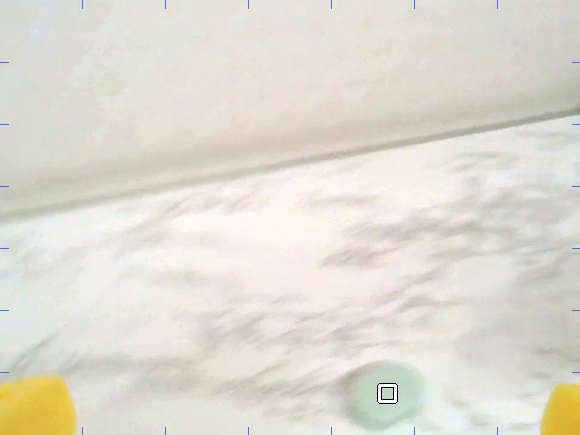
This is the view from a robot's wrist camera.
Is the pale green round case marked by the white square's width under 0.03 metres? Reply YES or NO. NO.
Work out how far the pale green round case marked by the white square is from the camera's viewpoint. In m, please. That's 0.378 metres.
